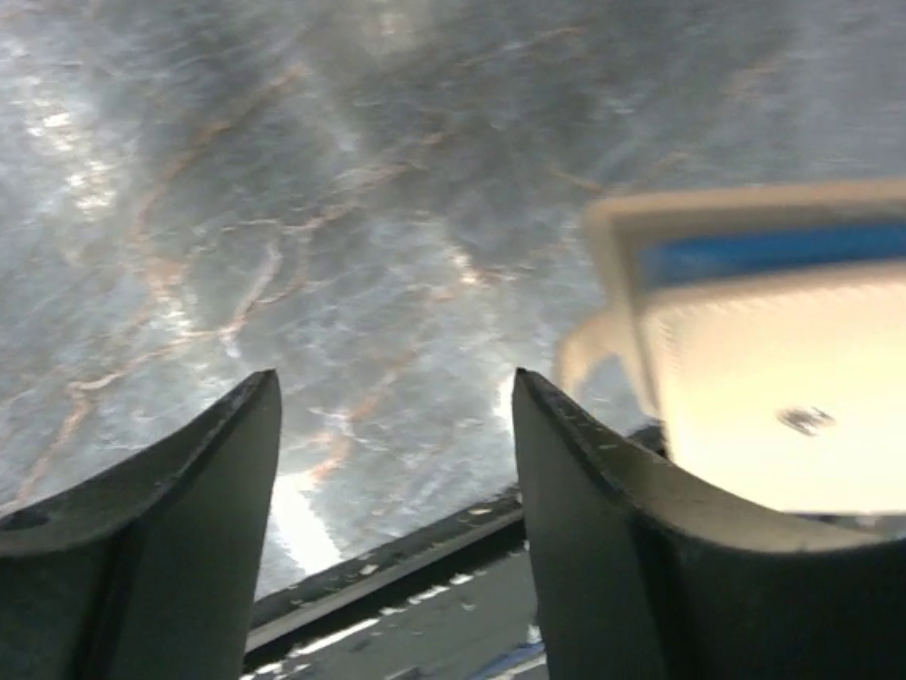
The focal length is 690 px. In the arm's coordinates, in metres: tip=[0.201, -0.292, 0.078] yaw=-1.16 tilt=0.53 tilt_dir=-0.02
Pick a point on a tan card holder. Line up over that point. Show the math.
Tan card holder: at (796, 367)
Spot straight below the gripper: (343, 275)
Gap right in the picture ~ 0.058 m
Gap up in the picture ~ 0.021 m (measured parallel to the ground, though from here the point appears below the landing spot)
Picture right, in the arm's axes = (cos(yaw), sin(yaw)) = (cos(-1.16), sin(-1.16)) = (0.399, -0.917)
Picture up, in the arm's axes = (-sin(yaw), cos(yaw)) = (0.917, 0.399)
Move = gap right * picture right + gap up * picture up = 0.058 * (0.399, -0.917) + 0.021 * (0.917, 0.399) = (0.042, -0.045) m
Target = tip + move = (0.201, -0.292) + (0.042, -0.045) = (0.243, -0.337) m
Length of the move = sqrt(0.042**2 + (-0.045)**2) = 0.062 m
Lined up already (within 0.02 m)? 0.062 >= 0.02, so no
